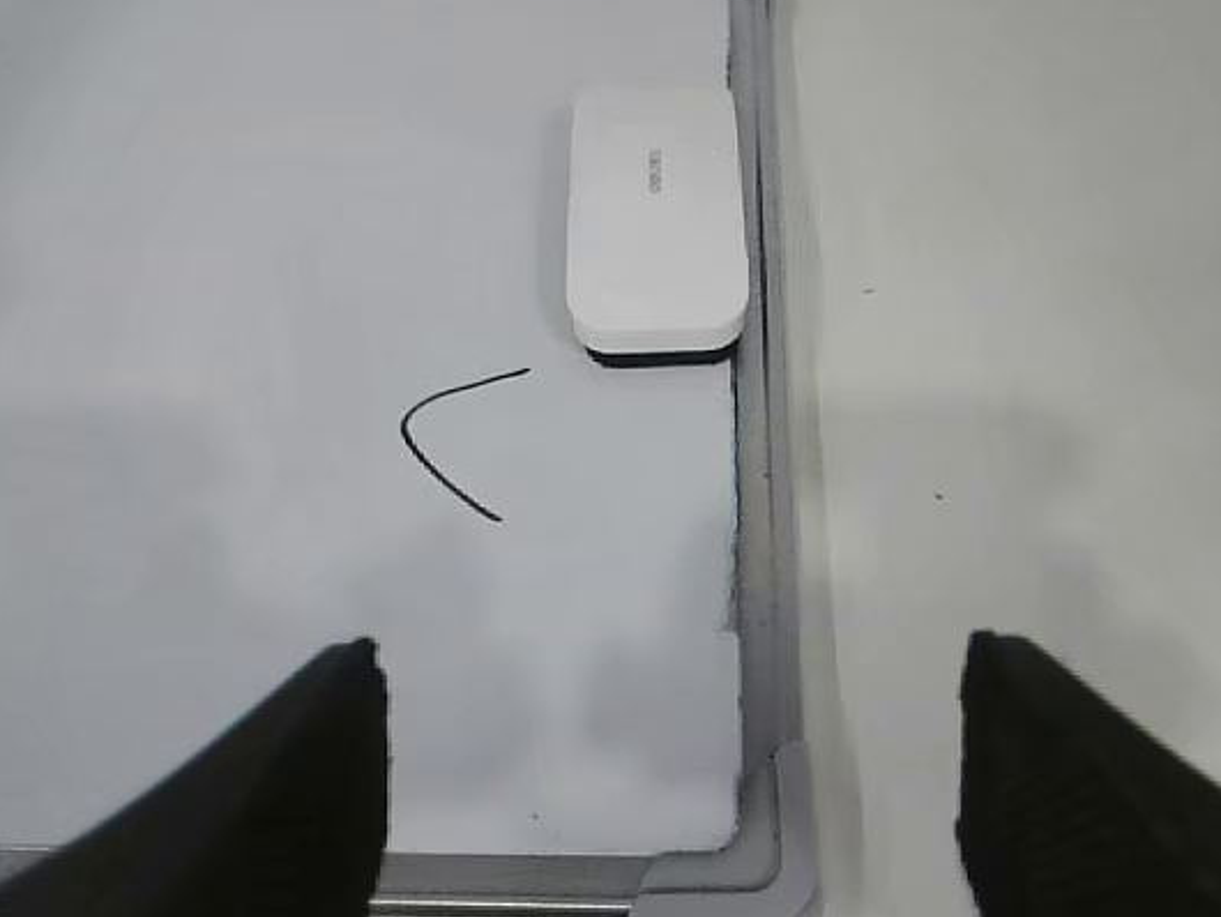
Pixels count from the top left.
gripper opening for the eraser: 2.4 in
